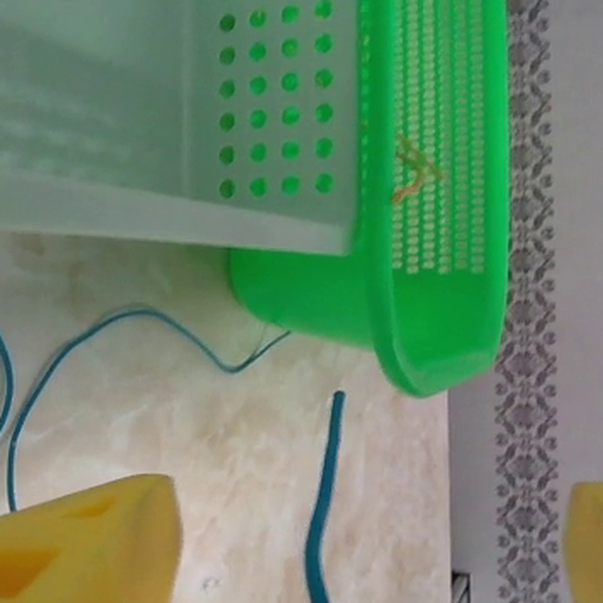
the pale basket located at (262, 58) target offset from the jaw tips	2 in to the left, 1 in up, 9 in forward.
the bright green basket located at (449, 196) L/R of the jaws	Right.
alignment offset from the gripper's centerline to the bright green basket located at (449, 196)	2 in to the right, 4 in down.
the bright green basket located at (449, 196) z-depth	20 in.
